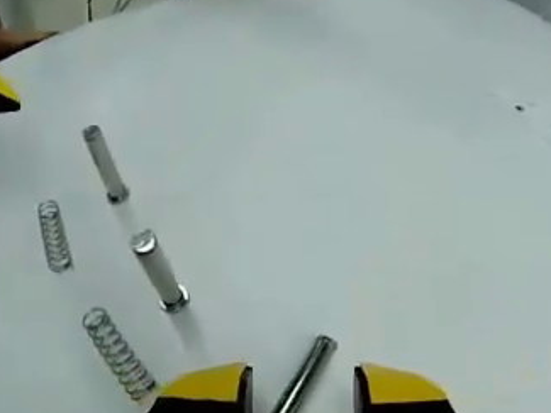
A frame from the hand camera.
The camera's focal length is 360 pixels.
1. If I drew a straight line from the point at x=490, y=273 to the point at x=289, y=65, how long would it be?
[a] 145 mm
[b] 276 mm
b
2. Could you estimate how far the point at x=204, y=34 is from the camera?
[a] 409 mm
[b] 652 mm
a
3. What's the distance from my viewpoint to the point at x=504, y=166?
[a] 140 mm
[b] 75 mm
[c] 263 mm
c
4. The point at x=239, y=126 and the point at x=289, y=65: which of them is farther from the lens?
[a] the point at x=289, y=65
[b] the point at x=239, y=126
a
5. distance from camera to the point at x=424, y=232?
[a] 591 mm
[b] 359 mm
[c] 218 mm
c
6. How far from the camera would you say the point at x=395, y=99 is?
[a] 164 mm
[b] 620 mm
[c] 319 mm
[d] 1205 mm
c
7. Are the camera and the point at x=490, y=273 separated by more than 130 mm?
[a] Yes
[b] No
a
